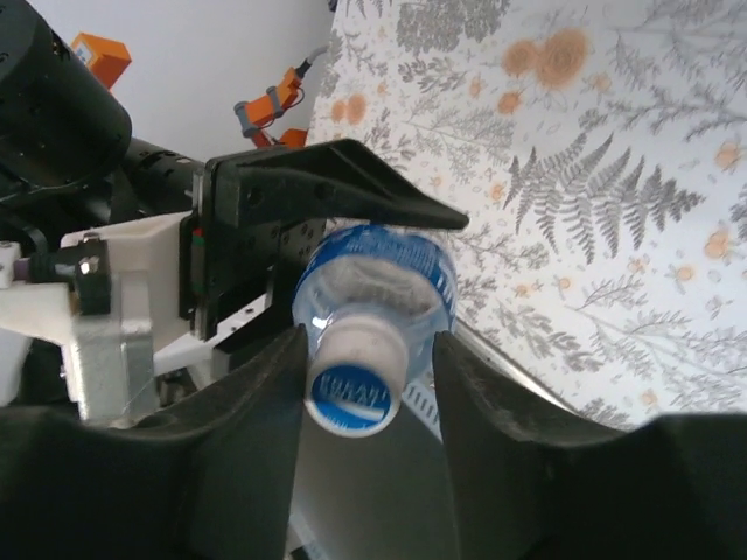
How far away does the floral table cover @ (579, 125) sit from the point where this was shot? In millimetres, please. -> The camera is 372 millimeters from the floral table cover @ (579, 125).
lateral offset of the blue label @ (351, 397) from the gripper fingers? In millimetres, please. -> Probably 5 millimeters to the left.
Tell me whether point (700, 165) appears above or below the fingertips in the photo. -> Point (700, 165) appears above the fingertips in the photo.
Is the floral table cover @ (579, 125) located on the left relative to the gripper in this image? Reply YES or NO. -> NO
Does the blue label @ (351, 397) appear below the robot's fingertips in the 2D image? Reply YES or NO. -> YES.
